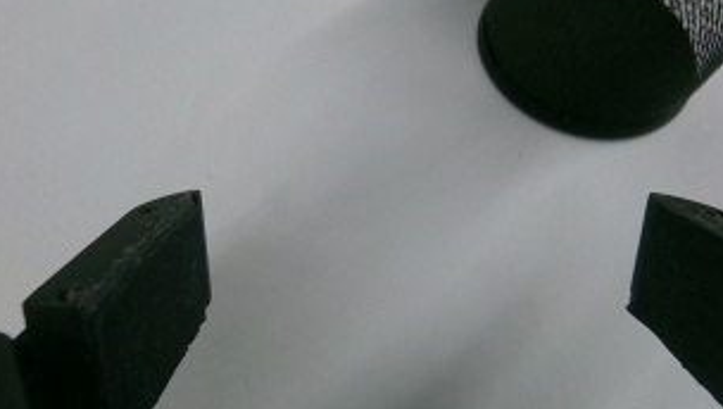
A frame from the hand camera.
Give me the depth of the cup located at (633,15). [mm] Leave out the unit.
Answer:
146
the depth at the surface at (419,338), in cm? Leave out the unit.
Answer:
15.4
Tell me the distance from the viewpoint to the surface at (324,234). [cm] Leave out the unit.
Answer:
16.7
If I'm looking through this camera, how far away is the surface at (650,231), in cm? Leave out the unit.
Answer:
9.2
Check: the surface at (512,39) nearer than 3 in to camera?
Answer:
No.
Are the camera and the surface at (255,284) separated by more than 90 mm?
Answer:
Yes.
